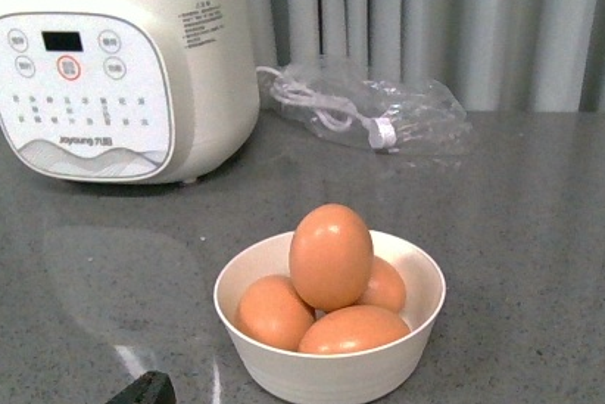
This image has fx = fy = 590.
Operator: Hey, in this wrist-cam shot, is the white bowl at pixel (356, 378) down or up from the egg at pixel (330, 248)?
Robot: down
Operator: Would the robot find the egg too wide for its fingers, which open to 9 centimeters?
Robot: no
